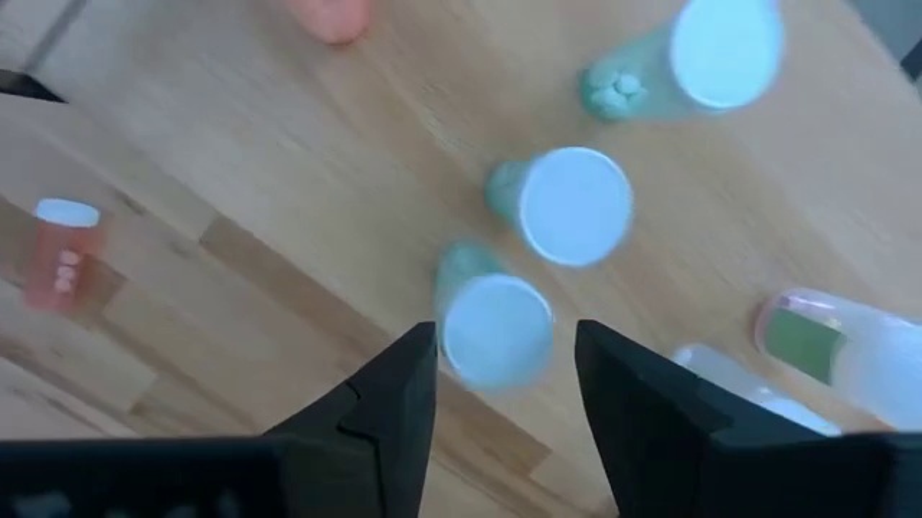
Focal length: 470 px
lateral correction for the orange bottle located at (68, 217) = Left: 239 mm.
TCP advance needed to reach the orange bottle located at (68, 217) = 157 mm.
